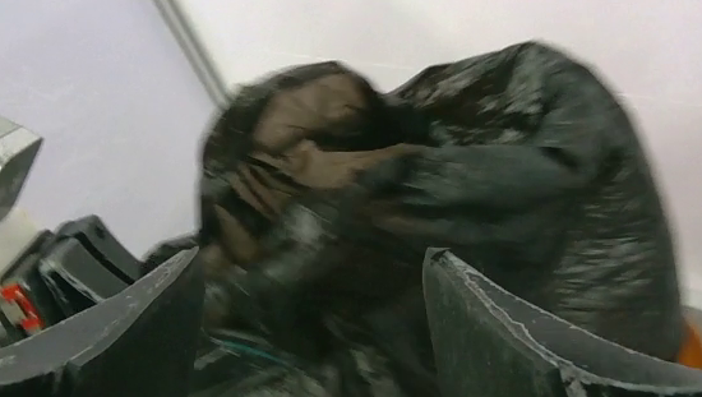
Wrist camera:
Operator: How far does point (617, 45) lie from the point of view of this shot? Roughly is fine. Write numbers in words.
Robot: Nineteen inches.
Operator: How far is point (287, 8) from me, looking through this camera? Roughly is fine. Write numbers in words.
Robot: Twenty-eight inches.
Operator: Is point (433, 9) nearer the camera than point (601, 364) is?
Robot: No.
Operator: Point (118, 208) — depth? Roughly is fine. Write numbers in words.
Robot: Thirty-six inches.
Operator: What distance separates point (21, 161) from the camera? Roughly is fine. Write numbers in words.
Robot: Eight inches.
Operator: Find out if point (179, 41) is farther than 50 inches from the camera
Robot: No.
Operator: how far point (21, 161) from point (118, 208)
Roughly is fine. Write numbers in words.
Robot: Twenty-nine inches.
